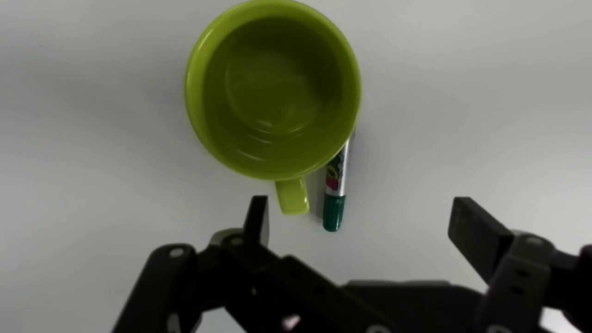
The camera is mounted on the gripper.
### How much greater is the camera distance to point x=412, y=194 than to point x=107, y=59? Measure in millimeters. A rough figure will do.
Approximately 41 mm

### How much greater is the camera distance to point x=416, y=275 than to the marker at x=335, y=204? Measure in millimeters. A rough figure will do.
Approximately 44 mm

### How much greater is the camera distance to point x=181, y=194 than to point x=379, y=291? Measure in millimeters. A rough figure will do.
Approximately 183 mm

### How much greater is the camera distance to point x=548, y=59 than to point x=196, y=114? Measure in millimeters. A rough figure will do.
Approximately 96 mm

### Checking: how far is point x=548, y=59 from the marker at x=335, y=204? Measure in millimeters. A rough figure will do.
Approximately 196 mm

